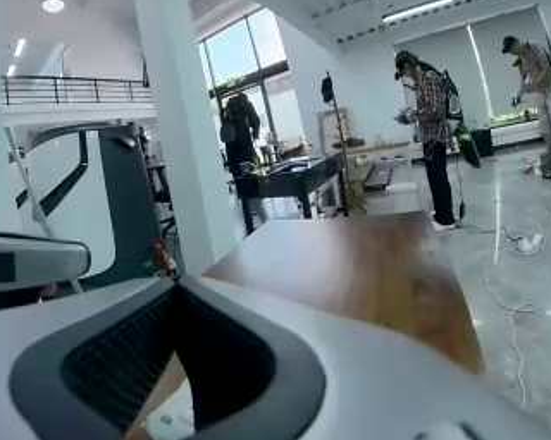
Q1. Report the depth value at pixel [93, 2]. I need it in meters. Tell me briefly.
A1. Pixel [93, 2] sits 3.534 m from the camera.

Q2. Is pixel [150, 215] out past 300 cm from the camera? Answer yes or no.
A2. No.

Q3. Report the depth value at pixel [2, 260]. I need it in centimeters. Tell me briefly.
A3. Pixel [2, 260] sits 10.5 cm from the camera.

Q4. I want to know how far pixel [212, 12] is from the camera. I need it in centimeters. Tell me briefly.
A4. Measured from the camera, pixel [212, 12] is 553.7 cm away.

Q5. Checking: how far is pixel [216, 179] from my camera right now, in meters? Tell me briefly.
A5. From the viewpoint of this photo, pixel [216, 179] is 1.310 m away.

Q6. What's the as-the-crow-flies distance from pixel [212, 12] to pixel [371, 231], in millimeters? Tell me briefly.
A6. The distance from pixel [212, 12] to pixel [371, 231] is 7528 mm.

